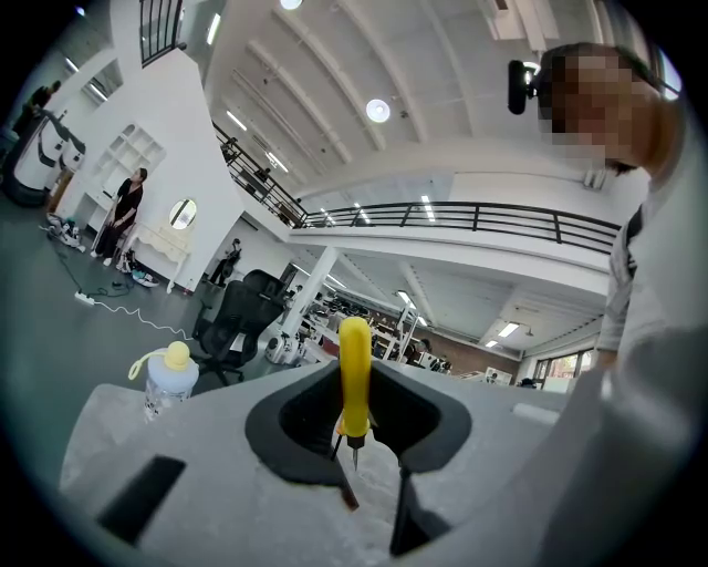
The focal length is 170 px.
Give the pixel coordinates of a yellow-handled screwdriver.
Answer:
(354, 375)

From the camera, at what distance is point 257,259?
5.395 meters

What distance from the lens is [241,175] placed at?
12.861 ft

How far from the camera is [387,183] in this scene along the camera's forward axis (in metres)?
5.600

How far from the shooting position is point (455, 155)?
318.8 centimetres

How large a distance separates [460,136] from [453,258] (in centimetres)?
408.7

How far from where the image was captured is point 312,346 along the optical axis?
3036 millimetres

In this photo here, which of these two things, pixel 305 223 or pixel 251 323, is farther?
pixel 305 223

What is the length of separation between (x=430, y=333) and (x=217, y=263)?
7646 millimetres

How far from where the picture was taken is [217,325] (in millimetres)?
1062

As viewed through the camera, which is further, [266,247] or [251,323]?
[266,247]

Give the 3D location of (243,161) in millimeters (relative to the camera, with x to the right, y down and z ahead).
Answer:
(-3197, -3408, 3748)

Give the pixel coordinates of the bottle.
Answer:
[169, 378]

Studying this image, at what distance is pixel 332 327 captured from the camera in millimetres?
3116

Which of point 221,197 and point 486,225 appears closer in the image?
point 486,225

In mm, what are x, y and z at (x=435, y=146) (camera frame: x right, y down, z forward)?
(2237, -3633, 3643)

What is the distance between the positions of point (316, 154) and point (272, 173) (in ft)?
7.849

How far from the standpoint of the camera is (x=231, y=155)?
3512 millimetres

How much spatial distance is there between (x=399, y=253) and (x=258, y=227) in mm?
4852
